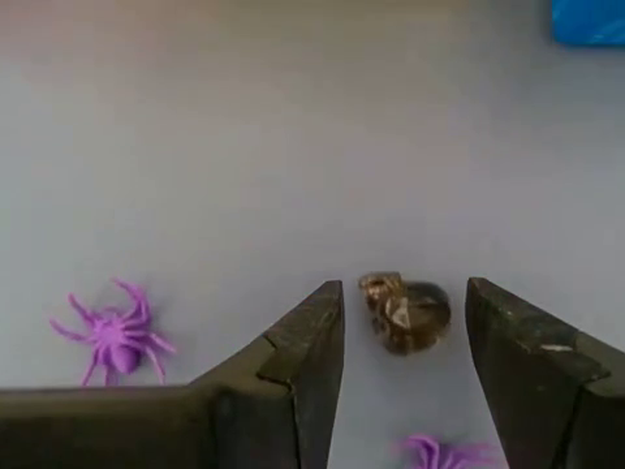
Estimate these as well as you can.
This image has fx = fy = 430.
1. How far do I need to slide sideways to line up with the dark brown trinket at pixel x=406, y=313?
With respect to the gripper tips, the lateral displacement of the dark brown trinket at pixel x=406, y=313 is 1 millimeter right.
